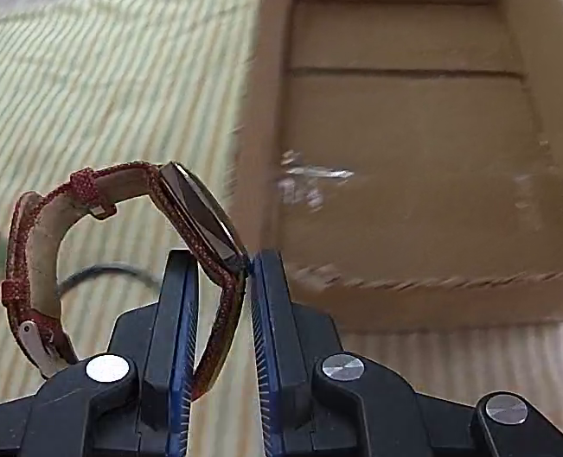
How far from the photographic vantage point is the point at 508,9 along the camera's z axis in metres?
0.313

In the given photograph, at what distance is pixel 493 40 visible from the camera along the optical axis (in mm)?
313

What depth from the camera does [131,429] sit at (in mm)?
71

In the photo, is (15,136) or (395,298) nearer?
(395,298)

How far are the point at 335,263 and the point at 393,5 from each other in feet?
0.672

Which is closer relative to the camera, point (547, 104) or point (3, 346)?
point (3, 346)

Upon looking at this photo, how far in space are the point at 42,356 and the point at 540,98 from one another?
0.281 m

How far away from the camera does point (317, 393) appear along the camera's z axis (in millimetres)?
79

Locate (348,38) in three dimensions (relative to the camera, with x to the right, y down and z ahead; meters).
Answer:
(0.045, -0.120, 0.323)

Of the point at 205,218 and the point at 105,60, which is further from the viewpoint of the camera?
the point at 105,60

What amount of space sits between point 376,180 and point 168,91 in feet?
0.463

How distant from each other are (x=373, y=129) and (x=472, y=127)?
2.23 inches

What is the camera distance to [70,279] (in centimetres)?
24.5

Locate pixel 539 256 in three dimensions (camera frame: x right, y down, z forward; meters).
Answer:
(0.120, 0.017, 0.229)

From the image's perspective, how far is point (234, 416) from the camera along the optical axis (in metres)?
0.208

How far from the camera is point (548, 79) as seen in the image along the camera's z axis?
26.5 cm

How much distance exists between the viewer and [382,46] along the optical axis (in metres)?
0.316
